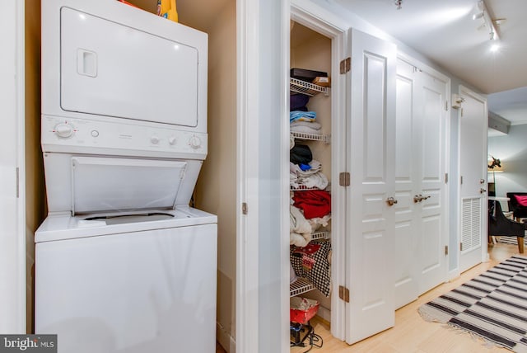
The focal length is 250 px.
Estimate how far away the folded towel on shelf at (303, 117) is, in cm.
188.4
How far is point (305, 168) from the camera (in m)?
1.883
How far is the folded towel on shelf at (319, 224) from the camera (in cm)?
184.8
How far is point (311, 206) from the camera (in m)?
1.846
